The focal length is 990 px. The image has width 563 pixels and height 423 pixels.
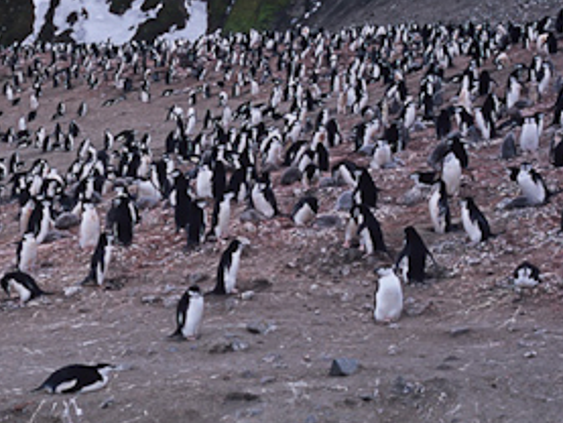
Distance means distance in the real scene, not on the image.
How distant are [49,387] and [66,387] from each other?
14 centimetres

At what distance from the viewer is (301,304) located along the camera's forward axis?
10.8m

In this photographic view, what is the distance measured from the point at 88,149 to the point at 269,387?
16.9 meters

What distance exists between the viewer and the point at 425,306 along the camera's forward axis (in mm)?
10411

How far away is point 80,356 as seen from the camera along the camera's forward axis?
946cm

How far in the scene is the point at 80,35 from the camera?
2830 inches

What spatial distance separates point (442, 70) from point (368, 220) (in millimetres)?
16684

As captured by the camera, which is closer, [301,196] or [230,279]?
[230,279]

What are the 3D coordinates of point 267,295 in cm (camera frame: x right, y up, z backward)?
(-19, -96, -1126)

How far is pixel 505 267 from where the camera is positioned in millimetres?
11361

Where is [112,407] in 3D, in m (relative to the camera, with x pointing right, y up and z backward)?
(-1.36, -1.58, -7.78)

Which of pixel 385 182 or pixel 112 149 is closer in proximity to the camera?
pixel 385 182

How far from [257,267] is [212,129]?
47.4ft

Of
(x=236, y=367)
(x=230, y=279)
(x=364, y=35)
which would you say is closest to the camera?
(x=236, y=367)

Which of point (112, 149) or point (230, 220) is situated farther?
point (112, 149)

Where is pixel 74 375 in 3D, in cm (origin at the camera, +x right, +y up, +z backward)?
(-176, -139, -816)

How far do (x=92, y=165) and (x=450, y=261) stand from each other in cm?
1003

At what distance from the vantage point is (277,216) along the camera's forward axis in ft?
47.7

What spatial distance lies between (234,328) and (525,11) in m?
46.7

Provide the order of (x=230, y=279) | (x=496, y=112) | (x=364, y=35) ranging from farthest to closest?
(x=364, y=35), (x=496, y=112), (x=230, y=279)

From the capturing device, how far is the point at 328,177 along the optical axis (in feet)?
54.0

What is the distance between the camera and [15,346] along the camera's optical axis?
33.5 ft

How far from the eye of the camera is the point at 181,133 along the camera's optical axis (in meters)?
26.2
